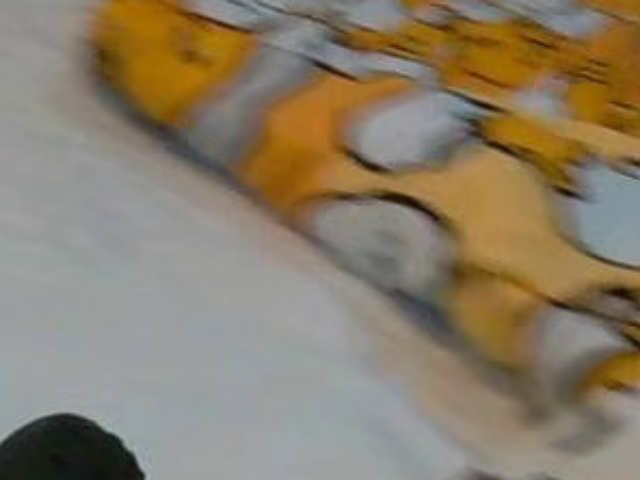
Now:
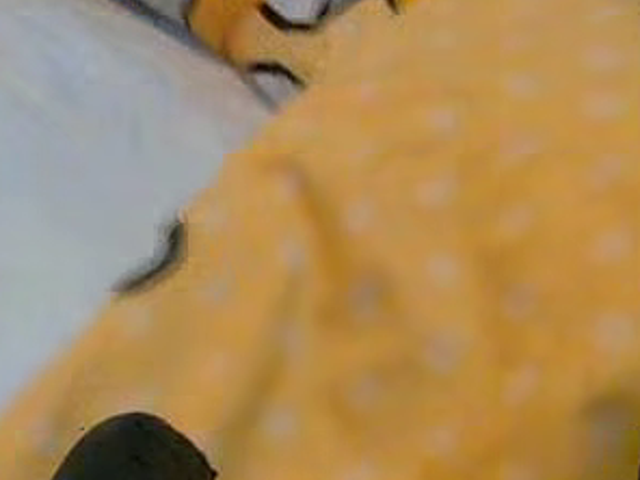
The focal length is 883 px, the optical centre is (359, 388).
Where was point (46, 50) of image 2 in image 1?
[91, 190]
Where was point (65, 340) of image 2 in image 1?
out of view
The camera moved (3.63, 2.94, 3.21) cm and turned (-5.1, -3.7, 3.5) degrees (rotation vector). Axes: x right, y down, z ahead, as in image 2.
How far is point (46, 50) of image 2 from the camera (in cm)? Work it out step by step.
In image 1: (91, 190)
Lens distortion: small
Corrected for the turn = (91, 190) rotated by (5.1, 3.7, -3.5) degrees = (133, 125)
Parallax in x = 133 - 46 = 87 px
Pixels from centre = 133 - 359 = -226 px
Depth = (focal length * move right - pixels from centre * move ahead) / parallax = (883 * 3.63 - (-226) * 3.21) / 87 = (3205.29 - (-725.46)) / 87 = 3930.75 / 87 = 45.2 cm
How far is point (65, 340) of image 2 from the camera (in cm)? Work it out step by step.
In image 1: out of view, so can't triangulate
Depth ≈ 30.0 cm
